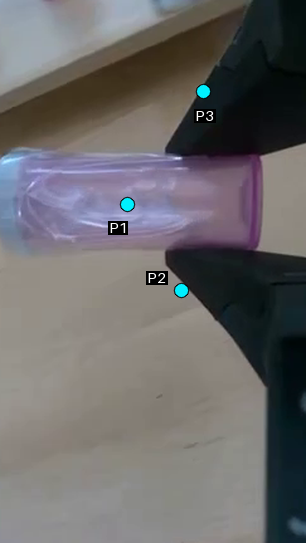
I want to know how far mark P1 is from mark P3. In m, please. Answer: 0.029 m.
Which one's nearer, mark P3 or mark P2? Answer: Mark P3.
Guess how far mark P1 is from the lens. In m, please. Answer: 0.092 m.
